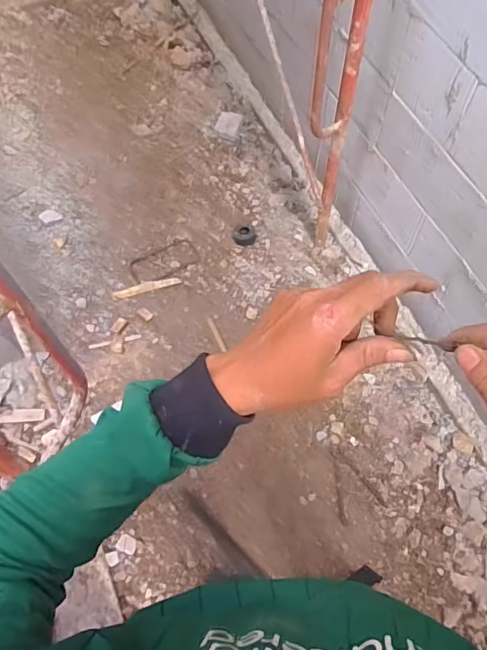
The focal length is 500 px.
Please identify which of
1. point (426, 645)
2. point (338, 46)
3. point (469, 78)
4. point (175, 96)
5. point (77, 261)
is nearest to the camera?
point (426, 645)

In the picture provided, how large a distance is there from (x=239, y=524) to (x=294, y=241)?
107.9 cm

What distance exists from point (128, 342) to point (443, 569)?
1.224m

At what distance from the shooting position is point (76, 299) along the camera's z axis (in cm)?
185.2

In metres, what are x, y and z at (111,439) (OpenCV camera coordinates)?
(-0.093, 0.082, 0.360)

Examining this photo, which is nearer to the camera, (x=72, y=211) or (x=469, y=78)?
(x=469, y=78)

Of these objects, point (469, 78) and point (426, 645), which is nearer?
point (426, 645)

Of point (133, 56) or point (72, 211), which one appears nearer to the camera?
point (72, 211)

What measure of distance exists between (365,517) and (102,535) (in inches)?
47.98

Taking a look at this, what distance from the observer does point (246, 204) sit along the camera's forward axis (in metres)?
2.060

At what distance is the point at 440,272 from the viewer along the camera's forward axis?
4.706 feet

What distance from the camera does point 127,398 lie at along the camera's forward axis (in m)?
0.363

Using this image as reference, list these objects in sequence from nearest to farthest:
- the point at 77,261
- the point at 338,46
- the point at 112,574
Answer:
1. the point at 112,574
2. the point at 338,46
3. the point at 77,261

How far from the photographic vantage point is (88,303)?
1.849 m

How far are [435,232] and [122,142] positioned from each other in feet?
4.723

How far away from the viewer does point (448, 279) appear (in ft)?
4.618

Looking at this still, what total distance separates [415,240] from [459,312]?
27.8 centimetres

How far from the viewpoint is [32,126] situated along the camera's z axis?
7.570ft

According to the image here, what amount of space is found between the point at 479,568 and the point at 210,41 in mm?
2523

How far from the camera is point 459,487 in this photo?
1.458 metres

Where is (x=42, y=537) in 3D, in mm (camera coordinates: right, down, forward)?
(-137, 147, 349)

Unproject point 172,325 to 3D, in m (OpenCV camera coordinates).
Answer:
(-0.248, 0.003, 1.799)

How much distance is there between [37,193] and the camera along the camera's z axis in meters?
2.101
